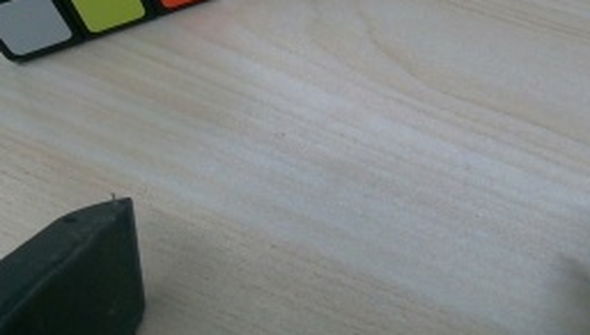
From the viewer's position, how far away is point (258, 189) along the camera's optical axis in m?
0.110

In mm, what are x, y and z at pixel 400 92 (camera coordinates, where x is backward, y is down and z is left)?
(-120, -18, -26)

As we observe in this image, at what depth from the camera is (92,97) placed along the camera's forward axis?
0.411 feet

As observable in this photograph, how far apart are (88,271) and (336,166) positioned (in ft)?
0.194

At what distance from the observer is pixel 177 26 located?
0.442 feet

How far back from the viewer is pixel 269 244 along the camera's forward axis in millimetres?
104

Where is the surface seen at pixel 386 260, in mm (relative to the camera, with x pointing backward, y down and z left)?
(-100, 19, -19)

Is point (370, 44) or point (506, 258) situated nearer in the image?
point (506, 258)

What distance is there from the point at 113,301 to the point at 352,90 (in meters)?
0.073

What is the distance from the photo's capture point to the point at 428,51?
4.94 inches

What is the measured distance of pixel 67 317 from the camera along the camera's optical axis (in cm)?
6.3

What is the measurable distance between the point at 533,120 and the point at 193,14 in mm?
91

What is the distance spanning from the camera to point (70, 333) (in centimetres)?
6.3

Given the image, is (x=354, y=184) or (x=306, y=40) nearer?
(x=354, y=184)

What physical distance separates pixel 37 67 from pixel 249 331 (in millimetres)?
87

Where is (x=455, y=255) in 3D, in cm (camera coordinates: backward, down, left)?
(-10.0, 1.8, -3.3)

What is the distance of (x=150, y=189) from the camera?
11.2 cm

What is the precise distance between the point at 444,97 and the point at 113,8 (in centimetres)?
8.4

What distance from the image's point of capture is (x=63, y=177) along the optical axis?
11.5 centimetres

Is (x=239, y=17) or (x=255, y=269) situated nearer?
(x=255, y=269)

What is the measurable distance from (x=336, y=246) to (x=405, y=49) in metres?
0.056
